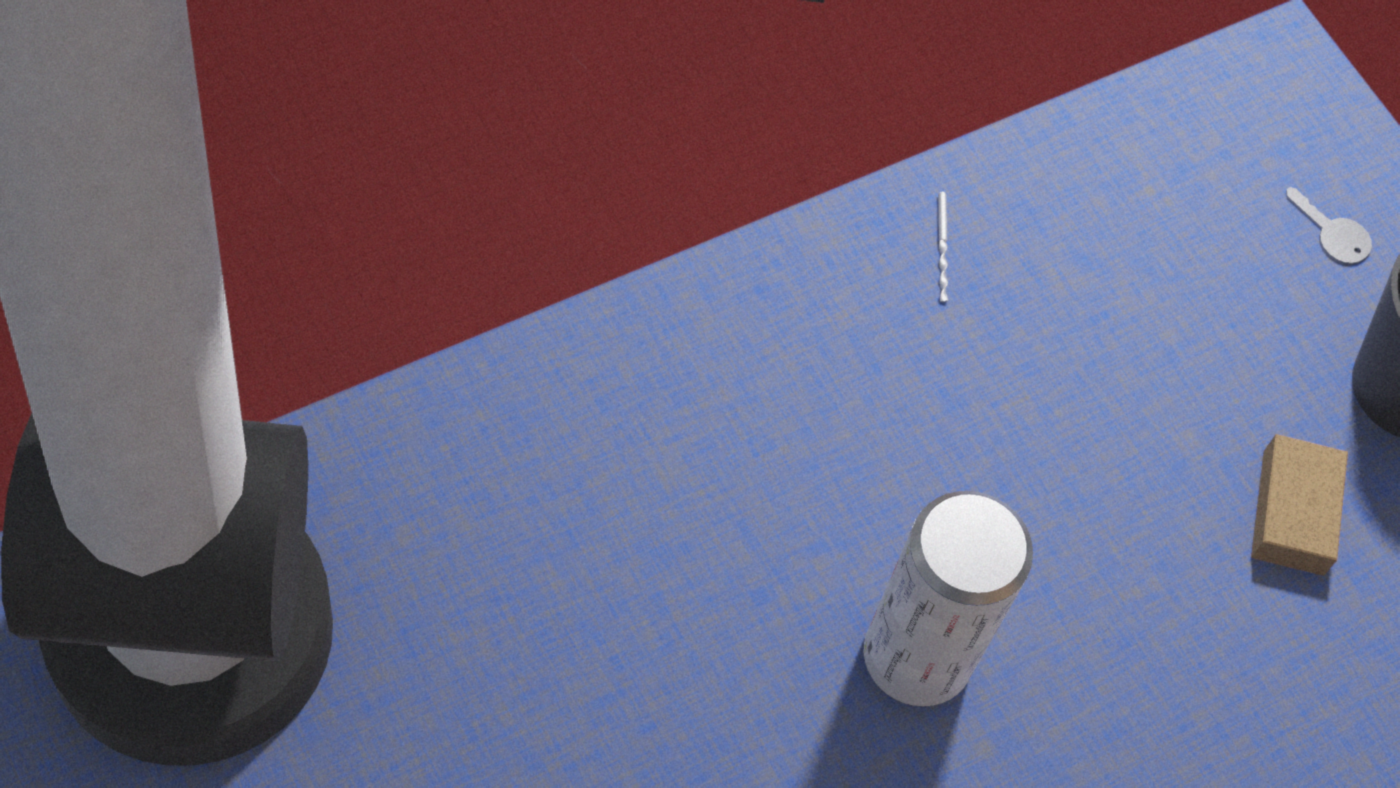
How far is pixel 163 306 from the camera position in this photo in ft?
2.448

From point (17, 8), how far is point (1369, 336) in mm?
731

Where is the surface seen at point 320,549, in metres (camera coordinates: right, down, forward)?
(-0.181, 0.074, 1.055)

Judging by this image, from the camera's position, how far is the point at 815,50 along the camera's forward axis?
6.953ft

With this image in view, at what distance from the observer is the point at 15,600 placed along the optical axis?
884 millimetres

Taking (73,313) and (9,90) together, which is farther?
(73,313)

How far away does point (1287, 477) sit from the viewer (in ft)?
3.603

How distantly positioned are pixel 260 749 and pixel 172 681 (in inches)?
2.23

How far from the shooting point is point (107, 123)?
661mm

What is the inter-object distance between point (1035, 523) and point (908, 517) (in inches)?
2.50

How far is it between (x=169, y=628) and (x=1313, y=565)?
0.552m

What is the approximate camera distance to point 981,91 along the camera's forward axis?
211.5cm

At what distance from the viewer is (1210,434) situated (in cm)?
113.0

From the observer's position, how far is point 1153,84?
1230mm

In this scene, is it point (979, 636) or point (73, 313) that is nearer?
point (73, 313)

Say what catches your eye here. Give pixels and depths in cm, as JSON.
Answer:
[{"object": "box", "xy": [1299, 505], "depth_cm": 109.2}]

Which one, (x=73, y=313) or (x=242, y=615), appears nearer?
(x=73, y=313)

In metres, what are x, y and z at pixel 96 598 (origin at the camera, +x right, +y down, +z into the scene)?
(-0.241, 0.082, 0.884)
